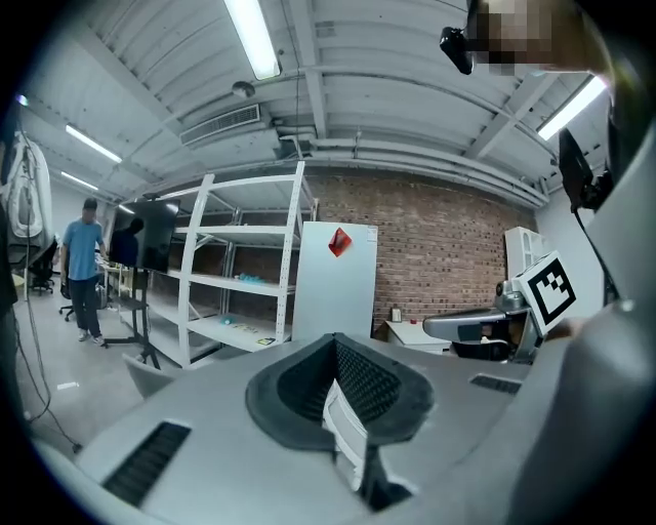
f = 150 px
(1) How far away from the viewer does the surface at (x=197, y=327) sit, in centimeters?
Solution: 98.9cm
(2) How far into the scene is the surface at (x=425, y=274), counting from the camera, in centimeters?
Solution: 152.2cm
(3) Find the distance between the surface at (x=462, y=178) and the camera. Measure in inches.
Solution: 57.6in
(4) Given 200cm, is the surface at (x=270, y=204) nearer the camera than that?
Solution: yep
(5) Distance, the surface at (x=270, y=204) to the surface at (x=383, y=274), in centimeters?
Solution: 141.1cm
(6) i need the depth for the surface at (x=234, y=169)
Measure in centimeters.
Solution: 173.9cm
